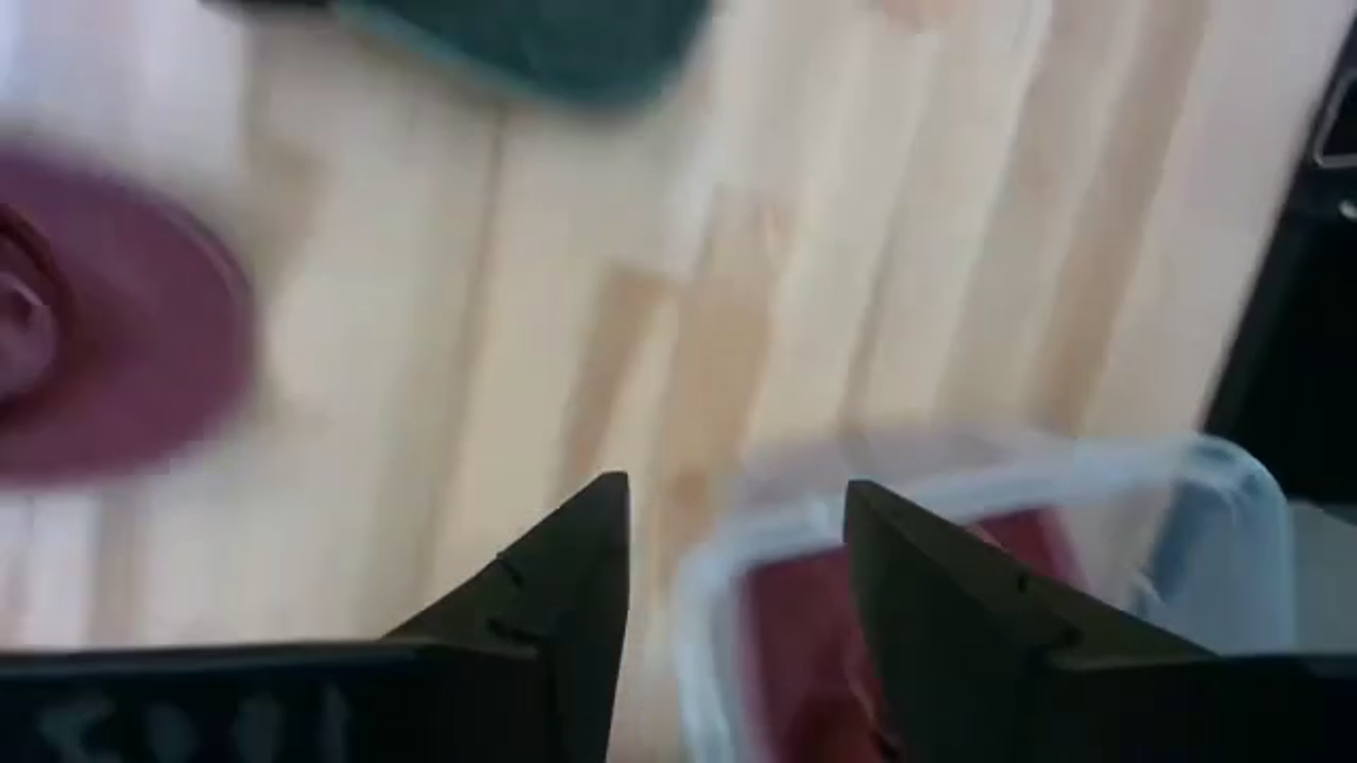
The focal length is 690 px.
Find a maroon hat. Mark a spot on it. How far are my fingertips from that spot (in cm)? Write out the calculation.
Where the fingertips would meet: at (748, 509), depth ≈ 11.0 cm
Maroon hat: at (124, 293), depth ≈ 31.7 cm
Forward = object depth - fingertip depth = 31.7 - 11.0 = 20.7 cm
Right of the fingertips ≈ -27.2 cm
Down from the fingertips ≈ -6.4 cm
Straight-line distance = sqrt(forward^2 + right^2 + down^2) = sqrt(20.7^2 + (-27.2)^2 + (-6.4)^2) = 34.8 cm
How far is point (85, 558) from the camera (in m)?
0.35
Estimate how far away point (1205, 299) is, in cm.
34.6
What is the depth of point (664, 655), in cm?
37.1
